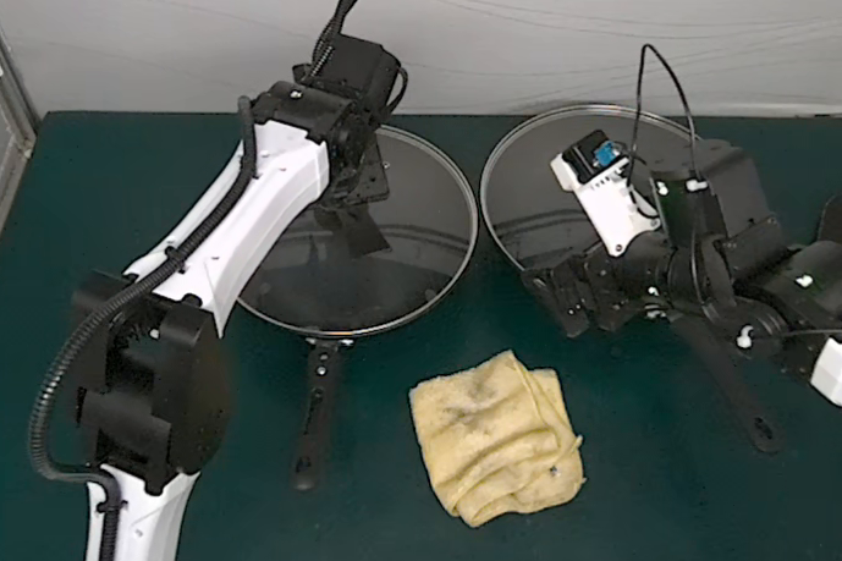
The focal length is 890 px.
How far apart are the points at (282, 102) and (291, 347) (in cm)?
31.9
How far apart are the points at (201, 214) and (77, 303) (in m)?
0.100
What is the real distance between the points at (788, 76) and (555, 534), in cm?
70.7
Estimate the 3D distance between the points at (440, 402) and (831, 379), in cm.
48.6
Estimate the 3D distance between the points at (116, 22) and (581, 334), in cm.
74.1
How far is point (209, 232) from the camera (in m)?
0.599
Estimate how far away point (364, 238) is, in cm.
89.5
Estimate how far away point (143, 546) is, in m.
0.601
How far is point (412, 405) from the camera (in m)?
0.953
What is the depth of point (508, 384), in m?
0.964
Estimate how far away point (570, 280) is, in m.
0.702
